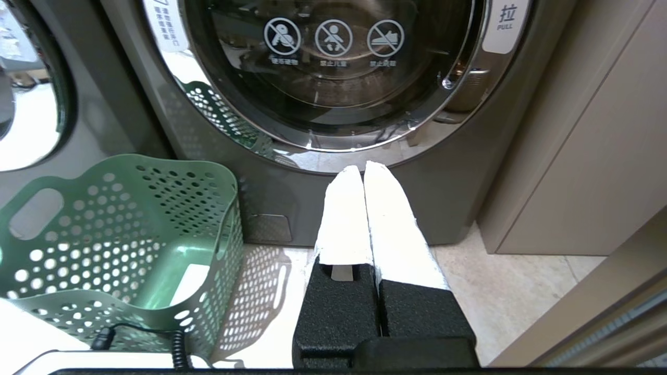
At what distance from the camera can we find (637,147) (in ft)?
1.95

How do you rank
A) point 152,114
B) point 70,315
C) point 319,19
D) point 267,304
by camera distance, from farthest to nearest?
1. point 267,304
2. point 152,114
3. point 70,315
4. point 319,19

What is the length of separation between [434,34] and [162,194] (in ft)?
2.09

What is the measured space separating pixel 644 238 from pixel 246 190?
63.4 cm

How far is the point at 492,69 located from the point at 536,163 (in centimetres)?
24.9

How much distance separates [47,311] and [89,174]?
0.26m

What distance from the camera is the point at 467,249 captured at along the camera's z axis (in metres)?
0.88

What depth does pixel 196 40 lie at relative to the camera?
0.48 metres

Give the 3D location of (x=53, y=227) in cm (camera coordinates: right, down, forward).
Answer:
(-50.6, 7.3, 60.3)

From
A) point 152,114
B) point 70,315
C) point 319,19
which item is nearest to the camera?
point 319,19

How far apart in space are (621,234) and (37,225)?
1.21 meters

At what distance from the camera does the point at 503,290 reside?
0.81 meters

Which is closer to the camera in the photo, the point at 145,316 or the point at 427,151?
the point at 145,316

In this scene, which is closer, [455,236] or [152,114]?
[152,114]

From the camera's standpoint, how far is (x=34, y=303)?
1.692 feet

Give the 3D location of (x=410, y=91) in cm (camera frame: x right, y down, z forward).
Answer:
(11.9, -15.2, 54.1)

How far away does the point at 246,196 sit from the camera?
0.74 metres

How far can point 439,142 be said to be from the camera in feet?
1.98

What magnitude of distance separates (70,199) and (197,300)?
0.32 m

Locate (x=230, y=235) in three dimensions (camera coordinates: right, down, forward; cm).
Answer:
(-20.2, 9.3, 65.0)

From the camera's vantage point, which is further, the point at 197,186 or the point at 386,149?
the point at 197,186

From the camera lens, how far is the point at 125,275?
74.7cm

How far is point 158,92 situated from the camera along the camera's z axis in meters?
0.57
